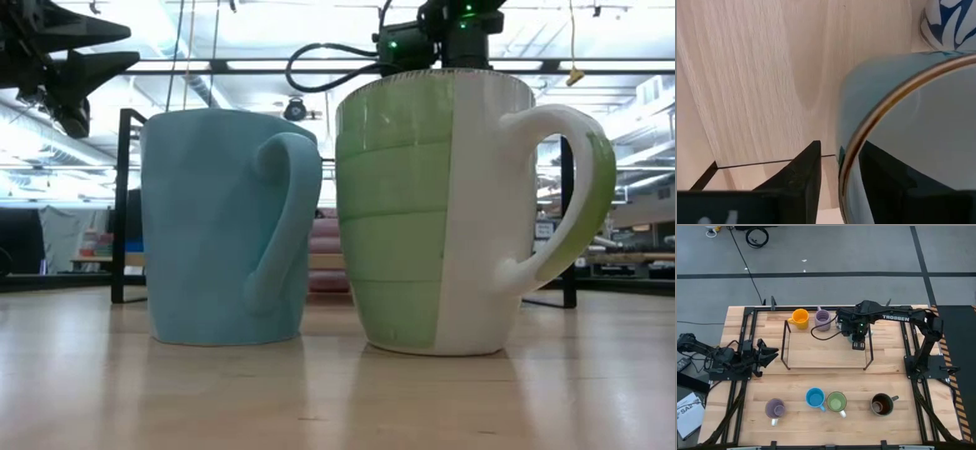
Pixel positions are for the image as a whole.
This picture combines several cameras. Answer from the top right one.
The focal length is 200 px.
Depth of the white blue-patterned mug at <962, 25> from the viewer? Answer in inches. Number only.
5.4
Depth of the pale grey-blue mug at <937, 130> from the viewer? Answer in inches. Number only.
5.1
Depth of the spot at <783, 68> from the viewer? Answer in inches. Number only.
7.5
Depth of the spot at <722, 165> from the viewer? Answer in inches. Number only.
8.8
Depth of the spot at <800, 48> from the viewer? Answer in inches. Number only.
7.4
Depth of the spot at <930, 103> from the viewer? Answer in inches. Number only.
4.9
